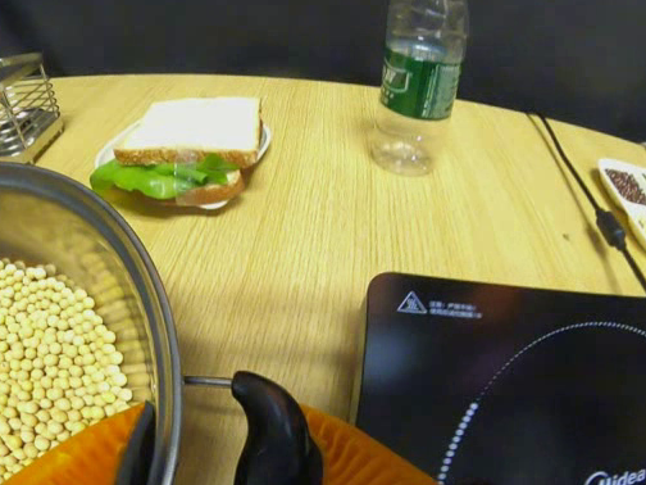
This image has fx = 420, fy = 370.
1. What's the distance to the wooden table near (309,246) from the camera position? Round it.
The camera is 29 centimeters from the wooden table near (309,246).
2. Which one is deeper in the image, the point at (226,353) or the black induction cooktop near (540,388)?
The point at (226,353), it's more distant.
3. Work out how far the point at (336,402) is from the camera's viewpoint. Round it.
Depth: 20 centimeters.
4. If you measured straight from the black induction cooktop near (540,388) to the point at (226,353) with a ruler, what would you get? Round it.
Close to 17 centimeters.
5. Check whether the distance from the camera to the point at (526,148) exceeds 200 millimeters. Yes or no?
Yes
